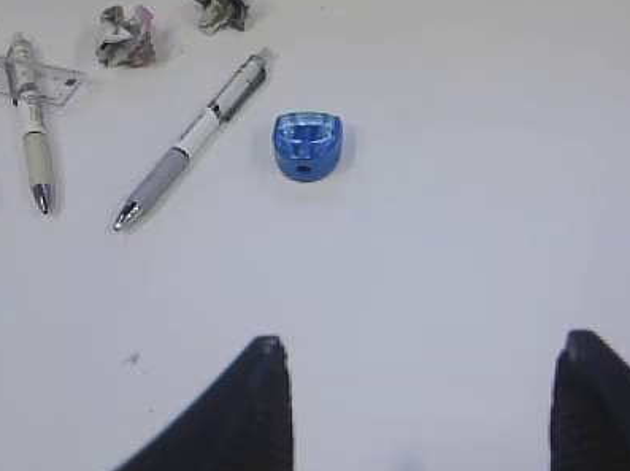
axial distance tip to the blue plastic pencil sharpener located at [307, 143] = 0.292 metres
L/R of the blue plastic pencil sharpener located at [307, 143] w.r.t. gripper = Left
fingertips to the grey-barrelled pen located at [189, 140] along approach axis = 0.307 metres
